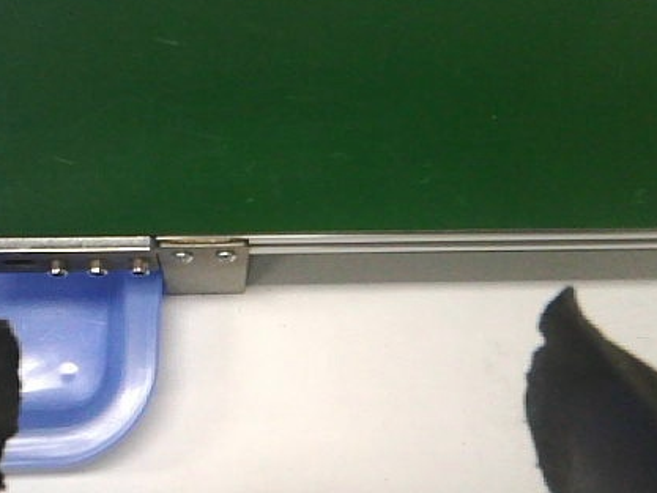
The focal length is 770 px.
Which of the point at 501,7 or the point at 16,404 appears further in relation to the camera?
the point at 501,7

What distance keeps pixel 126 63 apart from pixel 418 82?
0.12m

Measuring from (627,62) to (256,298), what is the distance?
0.605ft

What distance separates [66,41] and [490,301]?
0.21 metres

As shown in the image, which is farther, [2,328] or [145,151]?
[145,151]

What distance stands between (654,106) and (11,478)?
0.967 ft

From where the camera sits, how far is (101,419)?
30.6 cm

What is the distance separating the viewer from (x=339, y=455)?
32.7 cm

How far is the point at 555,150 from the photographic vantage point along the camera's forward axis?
30.5cm

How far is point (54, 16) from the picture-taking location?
29.7 centimetres

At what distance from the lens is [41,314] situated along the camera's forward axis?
32.7 cm

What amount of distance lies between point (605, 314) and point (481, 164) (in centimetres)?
10.8

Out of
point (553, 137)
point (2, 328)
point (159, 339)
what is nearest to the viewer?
point (2, 328)

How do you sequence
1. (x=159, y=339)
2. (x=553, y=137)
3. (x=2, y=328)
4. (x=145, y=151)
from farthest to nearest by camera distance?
1. (x=159, y=339)
2. (x=553, y=137)
3. (x=145, y=151)
4. (x=2, y=328)

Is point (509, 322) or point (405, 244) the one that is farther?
point (509, 322)

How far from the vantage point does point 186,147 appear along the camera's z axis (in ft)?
0.94

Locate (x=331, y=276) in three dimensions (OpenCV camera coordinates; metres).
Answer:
(0.001, 0.013, 0.333)

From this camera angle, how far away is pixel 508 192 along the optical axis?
297 millimetres

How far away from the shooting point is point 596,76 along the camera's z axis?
31.7 centimetres

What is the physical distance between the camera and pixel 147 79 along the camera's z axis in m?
0.29

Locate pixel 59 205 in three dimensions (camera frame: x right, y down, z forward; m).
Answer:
(-0.098, -0.015, 0.275)

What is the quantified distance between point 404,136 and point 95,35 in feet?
0.42

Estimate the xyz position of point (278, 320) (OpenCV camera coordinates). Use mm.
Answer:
(-22, 32, 342)
